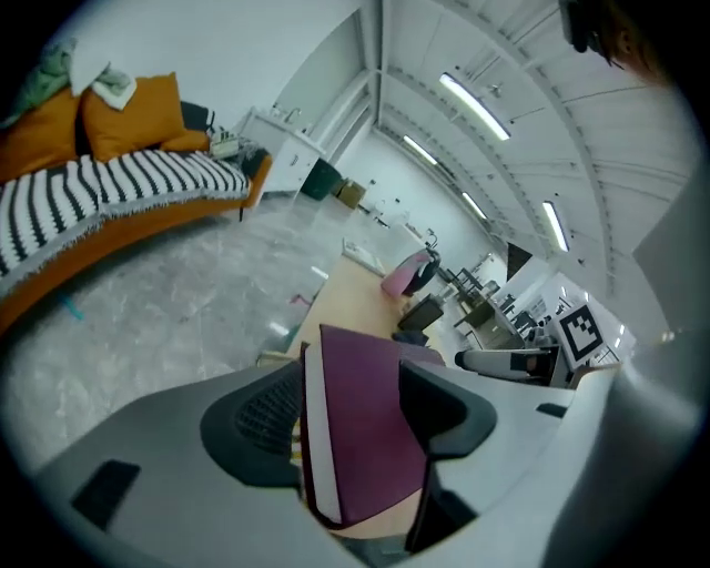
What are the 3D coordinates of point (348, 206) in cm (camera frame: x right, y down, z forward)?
(-7.5, -223.5, 474.9)

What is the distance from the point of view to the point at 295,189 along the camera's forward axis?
213.4 centimetres

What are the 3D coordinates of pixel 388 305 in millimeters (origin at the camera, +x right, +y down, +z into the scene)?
(132, 87, 576)

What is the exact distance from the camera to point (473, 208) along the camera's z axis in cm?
470.0

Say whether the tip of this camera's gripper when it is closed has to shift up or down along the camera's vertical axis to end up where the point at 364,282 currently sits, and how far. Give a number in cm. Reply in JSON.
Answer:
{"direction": "up", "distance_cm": 4.9}

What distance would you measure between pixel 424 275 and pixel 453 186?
5.837 metres

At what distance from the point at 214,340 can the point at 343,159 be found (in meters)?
5.403

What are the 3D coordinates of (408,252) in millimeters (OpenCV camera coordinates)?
(1043, -525, 2911)

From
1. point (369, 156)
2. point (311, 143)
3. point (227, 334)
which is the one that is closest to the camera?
point (227, 334)

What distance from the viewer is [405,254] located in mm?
2946

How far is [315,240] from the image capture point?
1.738 metres

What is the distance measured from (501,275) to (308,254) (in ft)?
21.714

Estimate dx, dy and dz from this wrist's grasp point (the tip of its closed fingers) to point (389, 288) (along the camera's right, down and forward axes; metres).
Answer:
(0.138, -0.024, 0.512)

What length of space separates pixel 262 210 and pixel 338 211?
2258 mm

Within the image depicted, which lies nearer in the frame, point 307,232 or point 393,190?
point 307,232

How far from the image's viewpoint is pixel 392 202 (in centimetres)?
542.4

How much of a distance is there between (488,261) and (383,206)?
4.261 meters

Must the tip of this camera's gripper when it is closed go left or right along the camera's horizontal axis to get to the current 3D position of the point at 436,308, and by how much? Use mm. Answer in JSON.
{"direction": "right", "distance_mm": 234}

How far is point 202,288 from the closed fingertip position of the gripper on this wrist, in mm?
860

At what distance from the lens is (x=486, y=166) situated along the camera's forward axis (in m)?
2.602

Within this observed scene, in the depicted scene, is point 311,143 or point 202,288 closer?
point 202,288

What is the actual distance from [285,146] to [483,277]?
22.243ft

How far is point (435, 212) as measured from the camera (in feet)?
17.181

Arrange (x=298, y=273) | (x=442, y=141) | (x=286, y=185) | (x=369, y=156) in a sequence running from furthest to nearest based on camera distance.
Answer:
(x=369, y=156) > (x=442, y=141) > (x=286, y=185) > (x=298, y=273)

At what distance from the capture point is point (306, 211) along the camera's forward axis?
2261 millimetres

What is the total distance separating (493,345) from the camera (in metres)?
1.819

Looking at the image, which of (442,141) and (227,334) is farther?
(442,141)
